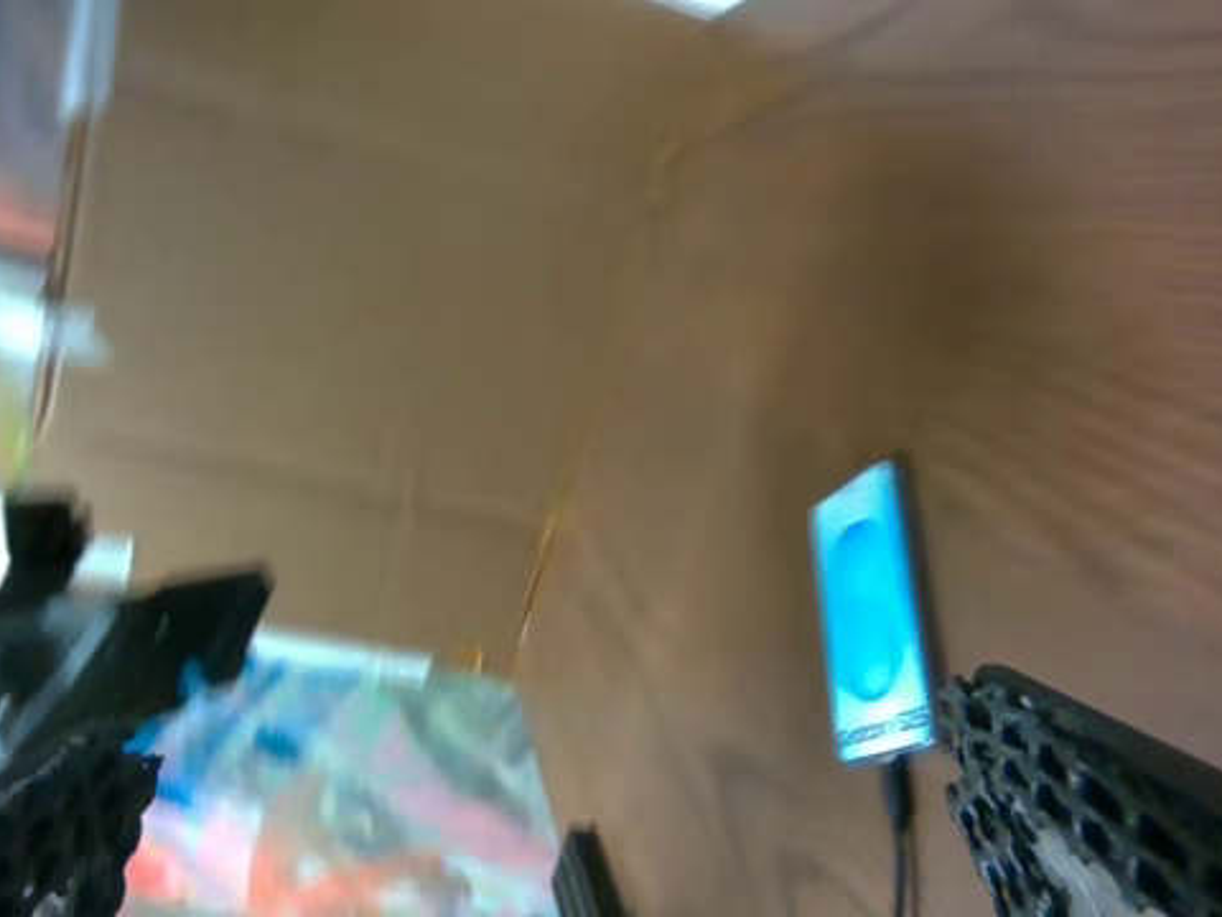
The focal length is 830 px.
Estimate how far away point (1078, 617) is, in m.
0.31
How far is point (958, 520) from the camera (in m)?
0.38
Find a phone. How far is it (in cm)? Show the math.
Position in the image: (882, 686)
Edges: (856, 477), (887, 756)
Span in the image = sqrt((887 - 856)**2 + (756 - 477)**2) = 281 px
Physical span ~ 14.1 cm
Distance from the camera = focal length * physical span / span in the image = 830 * 14.1 / 281 = 41.6 cm
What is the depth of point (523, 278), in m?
0.91
